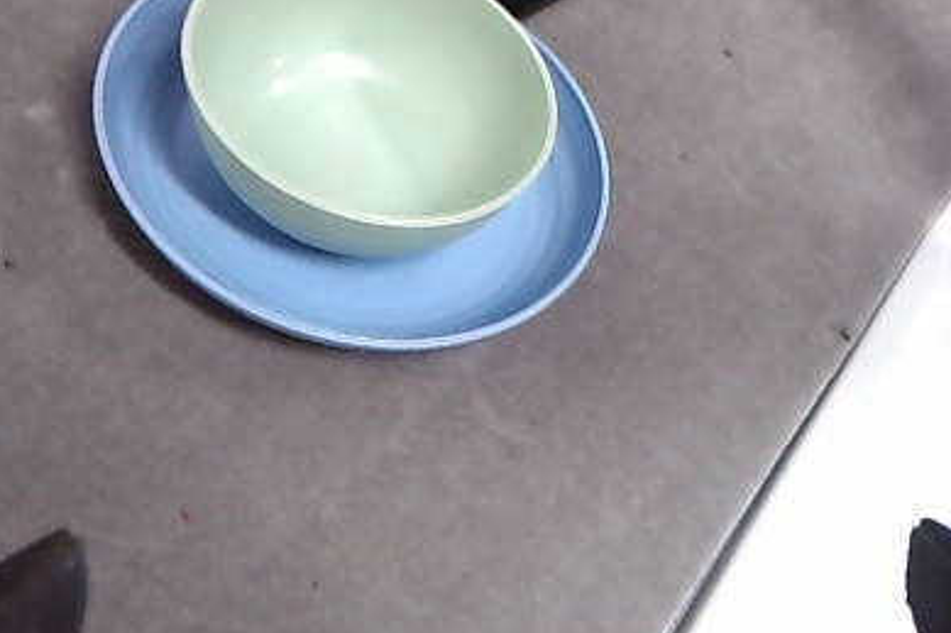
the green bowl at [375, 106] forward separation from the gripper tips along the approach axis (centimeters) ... 36
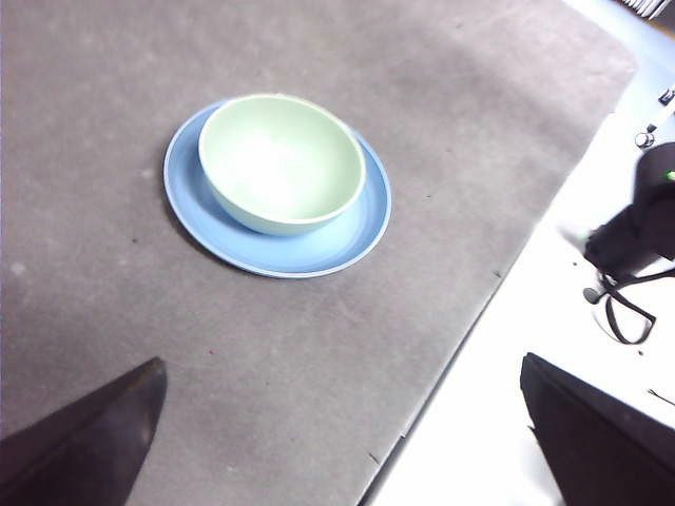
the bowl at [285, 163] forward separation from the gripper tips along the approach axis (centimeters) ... 36
